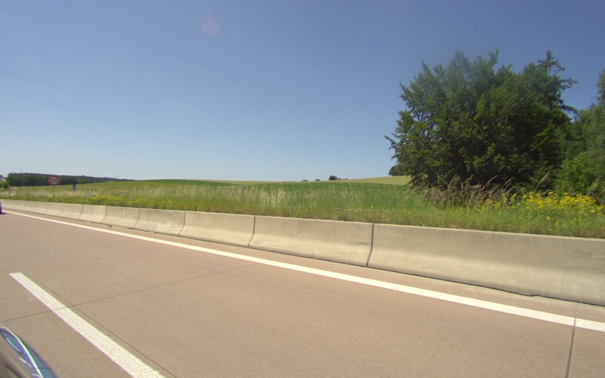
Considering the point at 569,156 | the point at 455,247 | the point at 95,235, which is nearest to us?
the point at 455,247

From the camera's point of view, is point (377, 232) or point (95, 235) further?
point (95, 235)

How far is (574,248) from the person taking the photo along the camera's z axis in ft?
15.5

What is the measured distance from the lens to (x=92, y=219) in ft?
54.4

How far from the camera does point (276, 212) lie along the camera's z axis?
29.2 feet

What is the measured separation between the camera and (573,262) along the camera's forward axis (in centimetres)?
471

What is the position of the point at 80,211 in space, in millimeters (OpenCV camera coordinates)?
(-12031, 1180, 18050)

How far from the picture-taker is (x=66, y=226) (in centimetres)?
1534

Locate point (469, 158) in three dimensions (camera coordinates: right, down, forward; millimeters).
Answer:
(16017, -2845, 32657)

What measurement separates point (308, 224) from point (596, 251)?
4.90 m

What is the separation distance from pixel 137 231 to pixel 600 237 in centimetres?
1354

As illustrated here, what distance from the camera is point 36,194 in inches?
1025

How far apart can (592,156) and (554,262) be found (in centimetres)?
3427

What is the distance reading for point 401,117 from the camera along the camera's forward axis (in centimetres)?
4005

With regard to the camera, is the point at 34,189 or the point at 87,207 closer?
the point at 87,207

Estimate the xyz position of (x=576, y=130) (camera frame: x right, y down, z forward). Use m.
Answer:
(30.89, -6.42, 38.69)

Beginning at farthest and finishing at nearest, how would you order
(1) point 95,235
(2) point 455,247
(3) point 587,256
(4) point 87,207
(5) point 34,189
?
(5) point 34,189, (4) point 87,207, (1) point 95,235, (2) point 455,247, (3) point 587,256

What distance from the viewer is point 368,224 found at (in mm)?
6741

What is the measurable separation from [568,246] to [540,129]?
37250 mm

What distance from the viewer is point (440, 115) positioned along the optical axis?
3702 centimetres

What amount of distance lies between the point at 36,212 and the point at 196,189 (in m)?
19.5

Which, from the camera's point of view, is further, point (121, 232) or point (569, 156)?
point (569, 156)

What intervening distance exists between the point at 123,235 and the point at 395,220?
968 cm
